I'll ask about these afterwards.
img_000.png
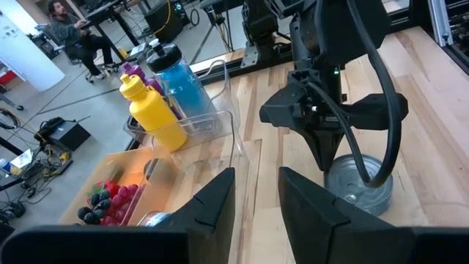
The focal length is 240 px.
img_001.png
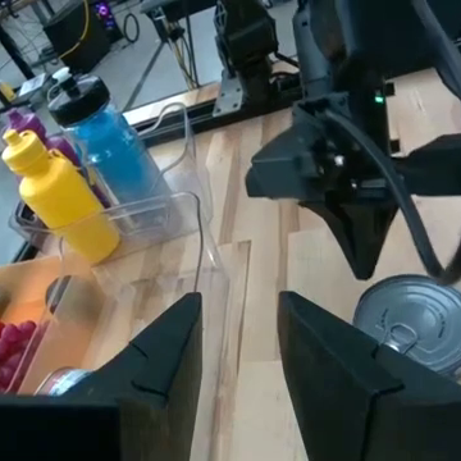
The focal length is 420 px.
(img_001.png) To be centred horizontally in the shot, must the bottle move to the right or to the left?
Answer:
Right
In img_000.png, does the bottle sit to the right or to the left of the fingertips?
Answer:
Left
